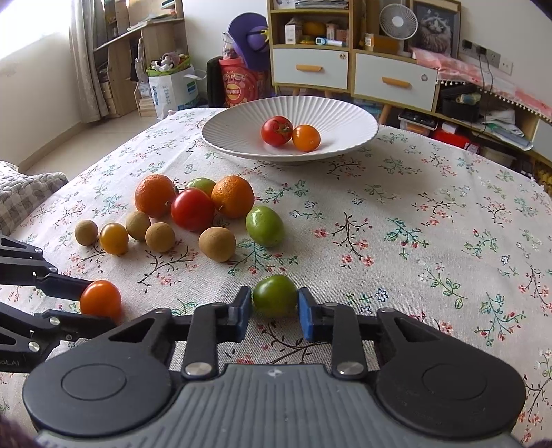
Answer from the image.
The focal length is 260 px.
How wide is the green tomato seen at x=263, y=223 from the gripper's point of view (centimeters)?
~3.2cm
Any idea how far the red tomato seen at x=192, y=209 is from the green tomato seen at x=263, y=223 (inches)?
~2.4in
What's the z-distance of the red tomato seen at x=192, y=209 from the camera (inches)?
~7.8in
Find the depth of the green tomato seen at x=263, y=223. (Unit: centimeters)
~18.2cm
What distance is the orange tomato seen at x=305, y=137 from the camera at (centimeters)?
~27.2cm
